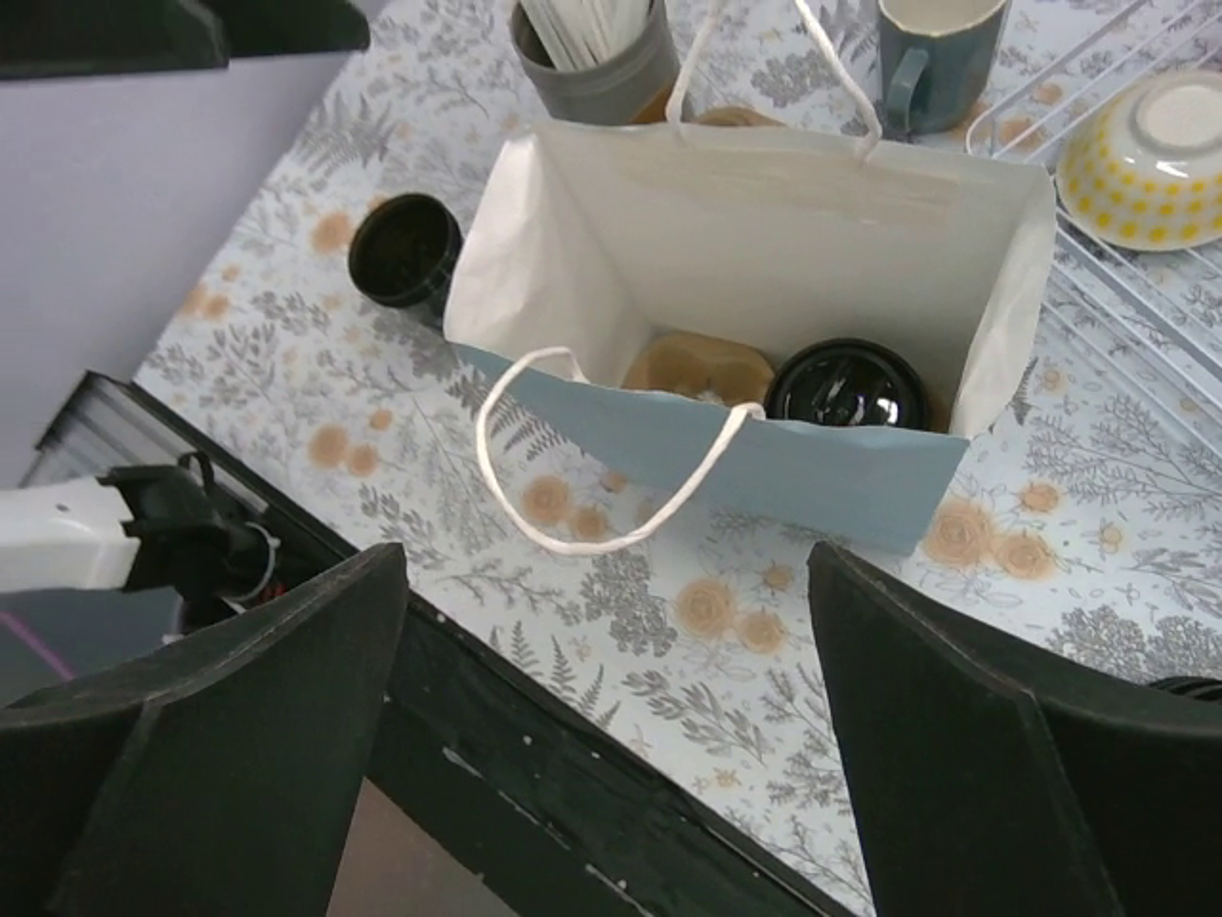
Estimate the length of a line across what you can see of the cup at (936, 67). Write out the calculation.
Actual size ≈ 7.0 cm
Edges: (881, 67), (990, 67)
Apparent size = 990 − 881 = 109 px
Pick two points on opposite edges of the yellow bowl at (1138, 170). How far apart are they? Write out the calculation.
Actual size ≈ 10.1 cm
Edges: (1138, 83), (1138, 249)
Apparent size = 249 − 83 = 166 px
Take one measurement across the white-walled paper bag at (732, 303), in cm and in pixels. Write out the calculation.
Actual size ≈ 22.8 cm
Edges: (465, 242), (1022, 371)
Apparent size = √((1022 − 465)² + (371 − 242)²) = 572 px
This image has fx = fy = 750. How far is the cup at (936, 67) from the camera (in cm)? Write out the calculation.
Distance from the camera = focal length × actual size ÷ apparent size = 750 × 7.0 ÷ 109 = 48.2 cm
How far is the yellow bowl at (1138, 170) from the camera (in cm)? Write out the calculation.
Distance from the camera = focal length × actual size ÷ apparent size = 750 × 10.1 ÷ 166 = 45.6 cm
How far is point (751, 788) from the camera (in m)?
0.483
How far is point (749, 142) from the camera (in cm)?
30.7
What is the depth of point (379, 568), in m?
0.134
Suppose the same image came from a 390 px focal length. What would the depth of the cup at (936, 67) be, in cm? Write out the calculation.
Distance from the camera = focal length × actual size ÷ apparent size = 390 × 7.0 ÷ 109 = 25.0 cm
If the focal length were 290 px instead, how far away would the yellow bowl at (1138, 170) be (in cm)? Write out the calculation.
Distance from the camera = focal length × actual size ÷ apparent size = 290 × 10.1 ÷ 166 = 17.6 cm
